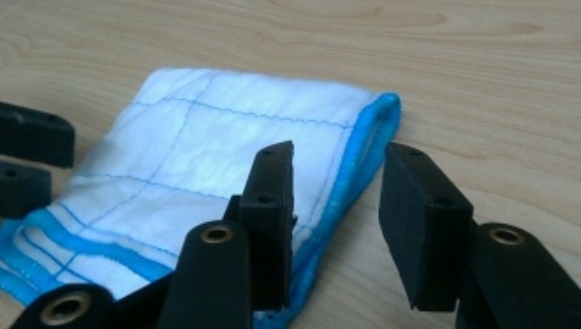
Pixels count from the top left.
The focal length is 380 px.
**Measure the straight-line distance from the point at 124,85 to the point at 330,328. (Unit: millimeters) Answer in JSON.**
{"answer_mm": 217}

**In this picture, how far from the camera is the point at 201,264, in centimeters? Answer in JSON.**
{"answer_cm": 6.3}

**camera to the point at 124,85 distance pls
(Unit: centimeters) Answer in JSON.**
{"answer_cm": 26.7}

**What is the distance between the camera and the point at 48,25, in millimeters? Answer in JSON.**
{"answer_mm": 369}

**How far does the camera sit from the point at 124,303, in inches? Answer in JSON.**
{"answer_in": 2.5}

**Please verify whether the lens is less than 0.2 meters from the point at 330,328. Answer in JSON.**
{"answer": true}

